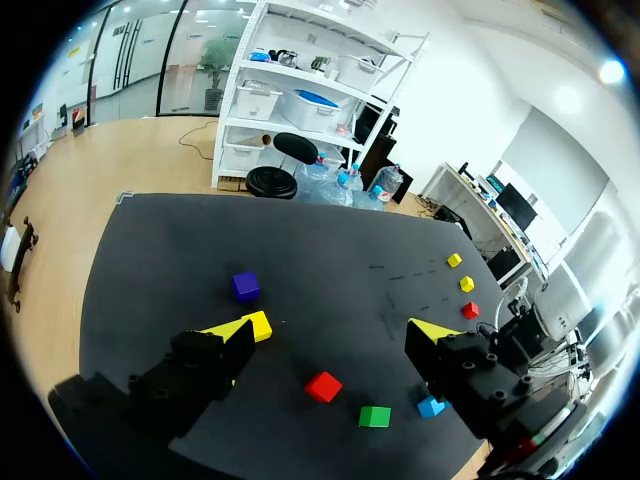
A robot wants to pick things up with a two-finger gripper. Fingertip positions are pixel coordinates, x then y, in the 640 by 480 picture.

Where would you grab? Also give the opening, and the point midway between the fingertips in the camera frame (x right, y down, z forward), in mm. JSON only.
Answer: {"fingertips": [[227, 295], [261, 286]], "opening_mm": 54, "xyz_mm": [-119, 65, 274]}

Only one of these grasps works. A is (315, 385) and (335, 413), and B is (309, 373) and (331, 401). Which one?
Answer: B

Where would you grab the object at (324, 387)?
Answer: [[304, 374], [334, 399]]

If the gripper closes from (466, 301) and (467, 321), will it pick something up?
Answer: Yes

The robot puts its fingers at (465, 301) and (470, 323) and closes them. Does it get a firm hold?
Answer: Yes

